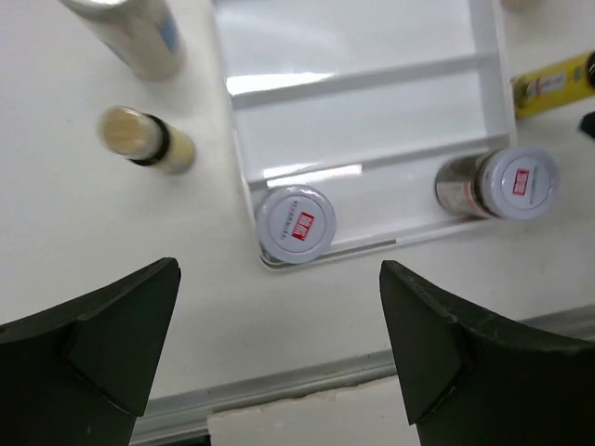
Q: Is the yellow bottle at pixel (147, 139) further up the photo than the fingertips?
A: yes
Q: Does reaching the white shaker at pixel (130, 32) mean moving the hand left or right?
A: left
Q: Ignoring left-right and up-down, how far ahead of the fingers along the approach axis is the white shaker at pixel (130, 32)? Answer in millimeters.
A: around 169 millimeters
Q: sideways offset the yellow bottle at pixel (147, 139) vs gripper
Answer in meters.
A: 0.080 meters left
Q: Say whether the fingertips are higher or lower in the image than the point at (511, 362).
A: higher
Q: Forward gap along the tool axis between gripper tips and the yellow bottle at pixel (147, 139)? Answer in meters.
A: around 0.093 meters
